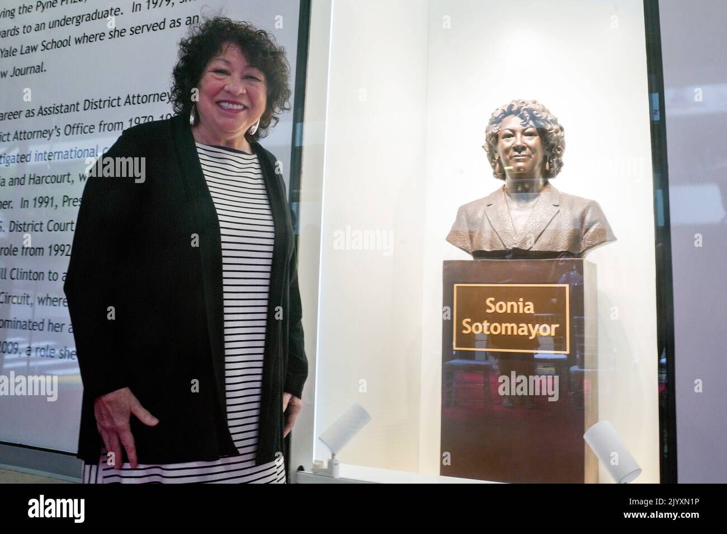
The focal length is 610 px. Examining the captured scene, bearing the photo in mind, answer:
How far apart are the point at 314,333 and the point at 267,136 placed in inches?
34.0

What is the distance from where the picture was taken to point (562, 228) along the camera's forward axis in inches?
98.3

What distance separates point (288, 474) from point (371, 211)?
3.95ft

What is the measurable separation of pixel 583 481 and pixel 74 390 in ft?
7.37

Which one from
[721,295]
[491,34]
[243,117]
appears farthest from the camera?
[491,34]

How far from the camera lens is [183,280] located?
7.52ft

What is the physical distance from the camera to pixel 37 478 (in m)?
2.84

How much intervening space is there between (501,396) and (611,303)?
0.58m

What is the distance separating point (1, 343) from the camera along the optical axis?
3002mm

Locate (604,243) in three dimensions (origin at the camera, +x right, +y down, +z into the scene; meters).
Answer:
(0.97, -0.10, 2.46)

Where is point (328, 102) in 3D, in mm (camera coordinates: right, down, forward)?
(-156, -731, 2711)

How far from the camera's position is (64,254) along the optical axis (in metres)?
2.92

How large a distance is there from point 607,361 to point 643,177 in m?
0.76

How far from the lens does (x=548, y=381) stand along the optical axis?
2383 mm

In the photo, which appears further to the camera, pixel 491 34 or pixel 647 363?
pixel 491 34

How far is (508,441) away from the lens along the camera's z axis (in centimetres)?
243

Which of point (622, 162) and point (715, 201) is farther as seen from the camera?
point (622, 162)

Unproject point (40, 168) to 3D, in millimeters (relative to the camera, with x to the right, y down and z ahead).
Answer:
(-1617, -491, 3049)

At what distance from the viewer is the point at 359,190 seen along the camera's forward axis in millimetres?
2791

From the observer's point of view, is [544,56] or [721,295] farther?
[544,56]

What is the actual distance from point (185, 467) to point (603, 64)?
2.44 m

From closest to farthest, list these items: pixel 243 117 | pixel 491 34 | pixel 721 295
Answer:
pixel 721 295 → pixel 243 117 → pixel 491 34

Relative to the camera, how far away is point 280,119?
2613mm
